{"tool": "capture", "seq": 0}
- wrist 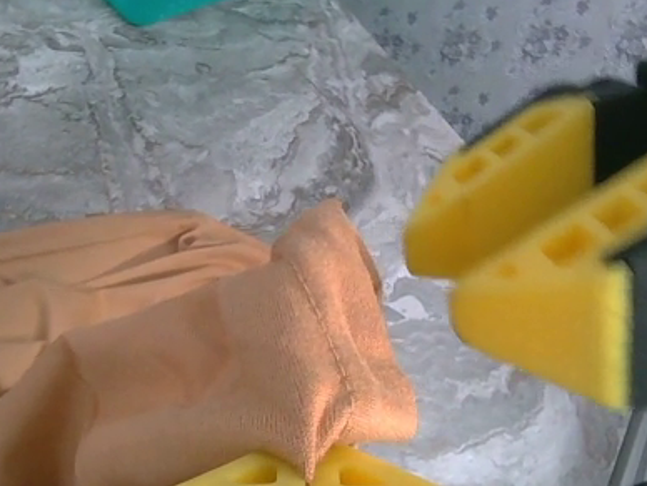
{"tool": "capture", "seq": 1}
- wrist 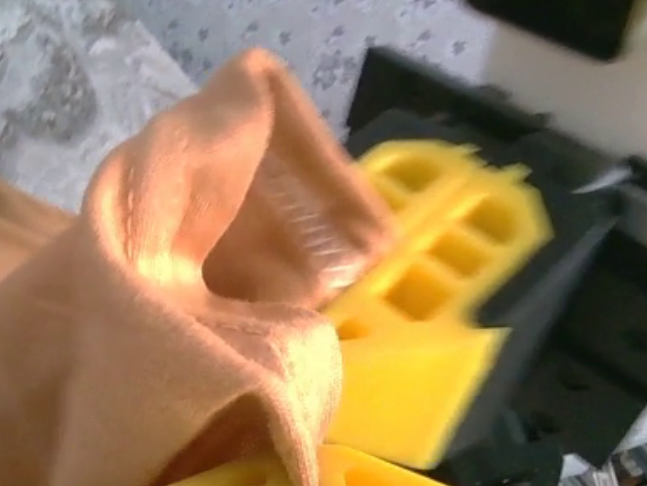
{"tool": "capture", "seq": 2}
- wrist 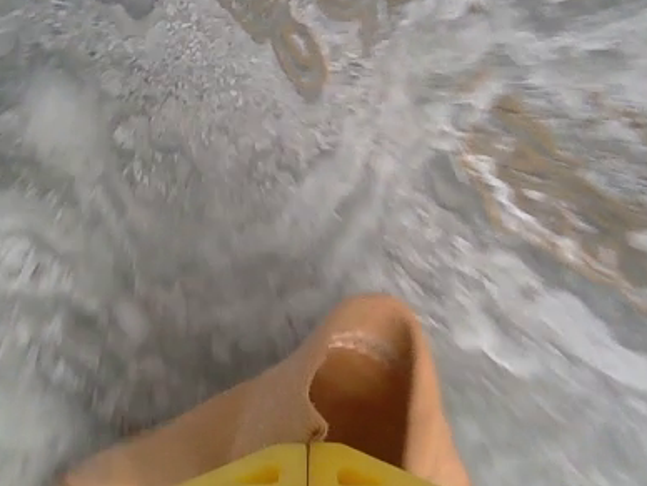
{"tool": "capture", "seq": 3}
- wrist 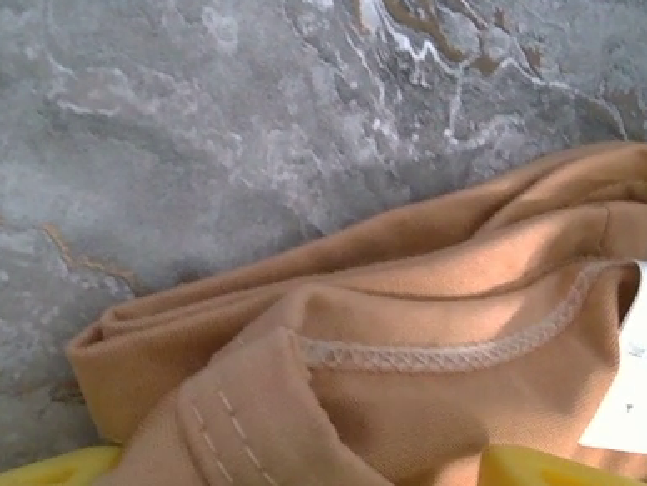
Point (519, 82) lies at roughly 14 cm from the camera.
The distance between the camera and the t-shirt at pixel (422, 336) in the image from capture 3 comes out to 10 cm.
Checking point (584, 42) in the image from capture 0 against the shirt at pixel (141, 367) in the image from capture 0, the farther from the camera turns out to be point (584, 42) in the image from capture 0.
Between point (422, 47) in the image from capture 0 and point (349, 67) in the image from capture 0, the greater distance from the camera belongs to point (422, 47) in the image from capture 0.
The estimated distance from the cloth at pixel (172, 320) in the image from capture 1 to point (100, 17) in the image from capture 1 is 54 cm.
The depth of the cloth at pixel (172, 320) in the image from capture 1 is 8 cm.
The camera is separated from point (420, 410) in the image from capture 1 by 11 cm.
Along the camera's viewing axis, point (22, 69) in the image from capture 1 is 44 cm out.
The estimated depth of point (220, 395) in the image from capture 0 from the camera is 10 cm.
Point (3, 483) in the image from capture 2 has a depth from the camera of 14 cm.
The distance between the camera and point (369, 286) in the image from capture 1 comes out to 11 cm.
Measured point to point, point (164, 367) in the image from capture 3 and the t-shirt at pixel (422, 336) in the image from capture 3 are 4 cm apart.
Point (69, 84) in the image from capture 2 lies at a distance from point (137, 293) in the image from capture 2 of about 5 cm.
